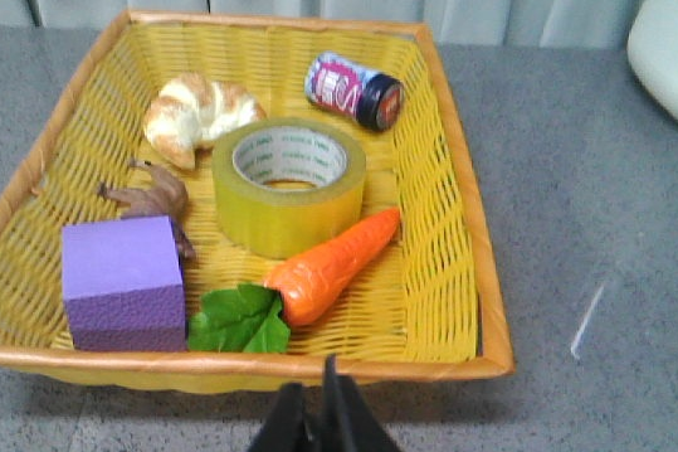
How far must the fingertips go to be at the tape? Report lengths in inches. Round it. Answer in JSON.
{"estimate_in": 12}

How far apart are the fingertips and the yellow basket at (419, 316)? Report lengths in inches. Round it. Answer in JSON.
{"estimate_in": 11}

